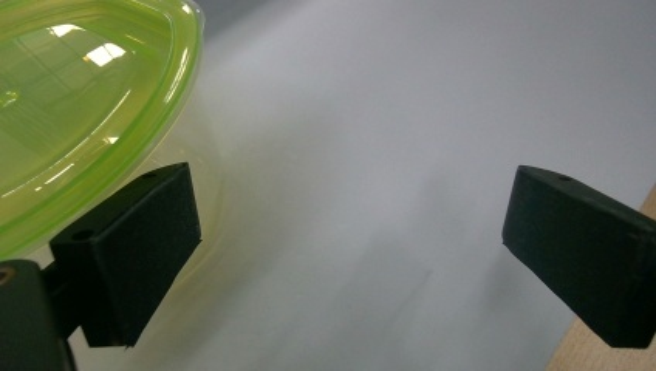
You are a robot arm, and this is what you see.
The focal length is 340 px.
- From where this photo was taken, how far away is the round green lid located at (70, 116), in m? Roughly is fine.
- It's about 0.14 m away.
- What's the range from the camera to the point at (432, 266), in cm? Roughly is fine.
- Somewhere near 12 cm.
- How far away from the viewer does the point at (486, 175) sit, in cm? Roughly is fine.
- 14 cm or so.
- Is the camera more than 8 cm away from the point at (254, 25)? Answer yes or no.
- yes
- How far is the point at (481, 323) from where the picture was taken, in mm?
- It's roughly 113 mm from the lens.
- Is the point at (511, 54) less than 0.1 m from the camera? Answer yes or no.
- no
